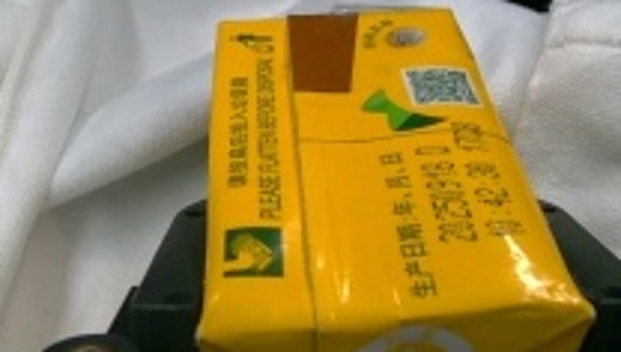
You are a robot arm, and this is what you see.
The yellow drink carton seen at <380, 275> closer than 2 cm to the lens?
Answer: Nope
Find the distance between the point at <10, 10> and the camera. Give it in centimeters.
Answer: About 15.4 cm
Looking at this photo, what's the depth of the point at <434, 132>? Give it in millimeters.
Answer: About 73 mm
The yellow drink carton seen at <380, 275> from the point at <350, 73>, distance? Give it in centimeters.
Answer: About 3.1 cm
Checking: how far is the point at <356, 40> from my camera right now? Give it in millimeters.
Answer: About 86 mm
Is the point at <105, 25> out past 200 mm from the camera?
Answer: Nope
